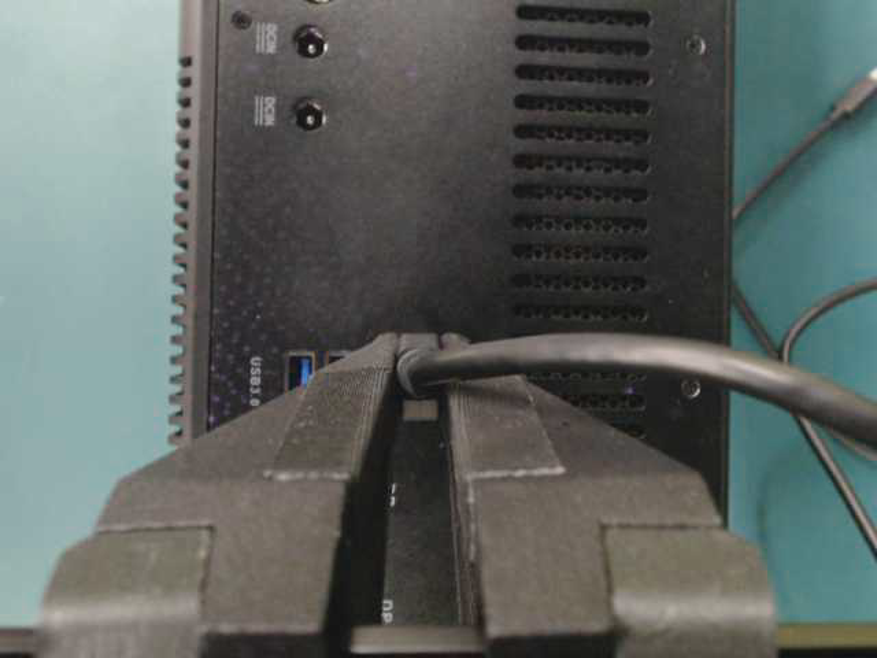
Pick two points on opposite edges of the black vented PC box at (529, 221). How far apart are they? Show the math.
True span ≈ 12.5 cm
Opposite edges: (177, 221), (728, 221)
Span in pixels = 728 - 177 = 551 px
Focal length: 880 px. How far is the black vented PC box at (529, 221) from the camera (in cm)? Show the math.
Depth = focal length * true span / span in pixels = 880 * 12.5 / 551 = 20.0 cm
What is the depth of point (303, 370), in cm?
19.3
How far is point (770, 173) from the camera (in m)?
0.440
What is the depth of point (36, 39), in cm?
41.8
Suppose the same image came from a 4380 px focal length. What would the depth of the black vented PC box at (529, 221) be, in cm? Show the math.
Depth = focal length * true span / span in pixels = 4380 * 12.5 / 551 = 99.4 cm
